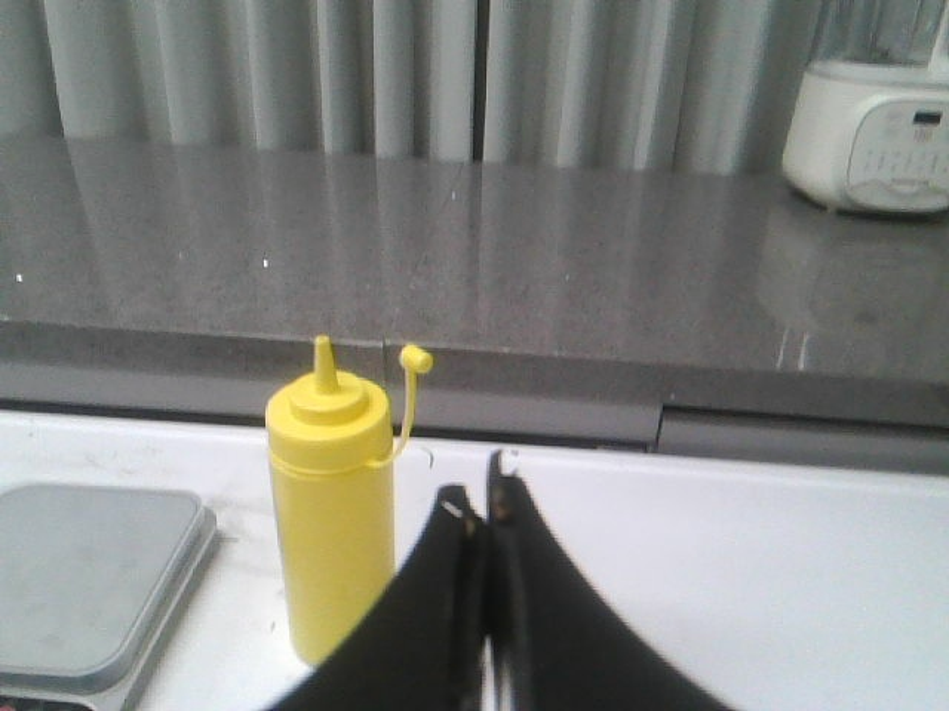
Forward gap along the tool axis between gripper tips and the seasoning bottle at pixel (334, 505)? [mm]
206

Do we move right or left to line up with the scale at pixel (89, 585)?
left

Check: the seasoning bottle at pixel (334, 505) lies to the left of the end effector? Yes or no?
yes

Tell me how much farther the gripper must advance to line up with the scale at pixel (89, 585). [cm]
24.0

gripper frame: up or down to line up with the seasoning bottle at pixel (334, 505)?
down

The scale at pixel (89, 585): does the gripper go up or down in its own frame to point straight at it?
down

